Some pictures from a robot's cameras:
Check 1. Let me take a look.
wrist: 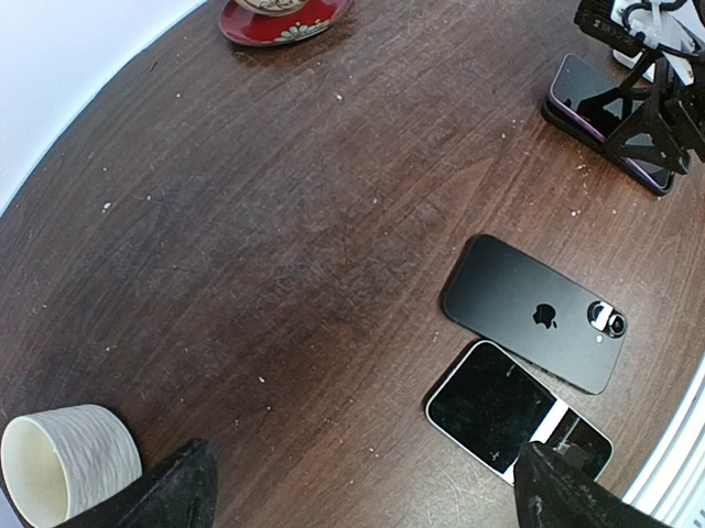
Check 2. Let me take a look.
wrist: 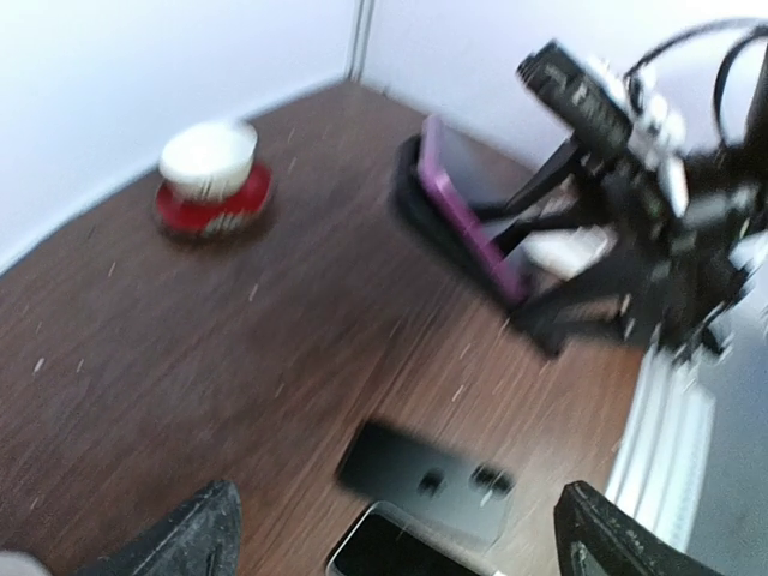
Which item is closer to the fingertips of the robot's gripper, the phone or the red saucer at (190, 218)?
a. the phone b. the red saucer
a
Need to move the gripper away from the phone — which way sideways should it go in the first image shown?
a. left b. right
a
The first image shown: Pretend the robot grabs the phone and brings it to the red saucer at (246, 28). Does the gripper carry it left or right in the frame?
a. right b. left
b
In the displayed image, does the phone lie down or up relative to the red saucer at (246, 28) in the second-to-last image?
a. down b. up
a
